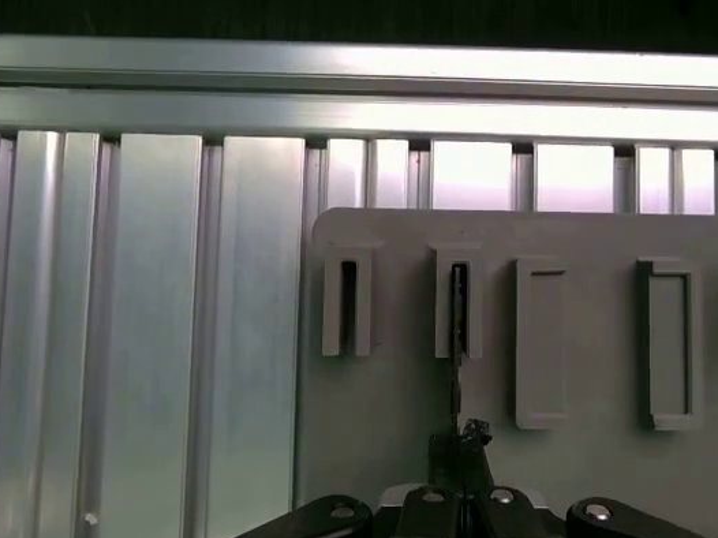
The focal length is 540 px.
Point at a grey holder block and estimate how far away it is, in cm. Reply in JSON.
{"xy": [670, 287], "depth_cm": 19.0}
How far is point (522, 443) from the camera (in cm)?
19.5
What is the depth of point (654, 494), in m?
0.195
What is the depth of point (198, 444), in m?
0.201
